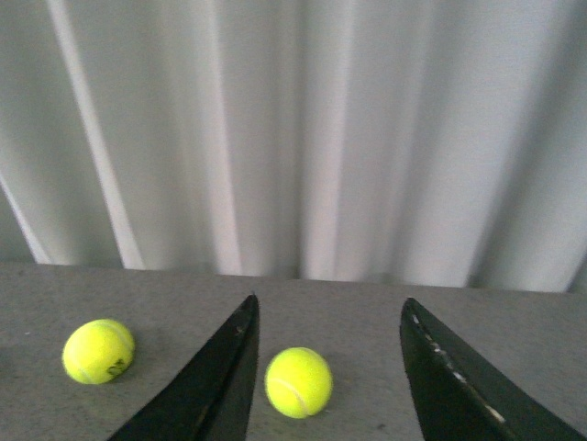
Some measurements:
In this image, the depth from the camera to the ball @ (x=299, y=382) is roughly 35.0 centimetres.
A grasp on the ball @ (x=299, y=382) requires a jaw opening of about 6.9 centimetres.
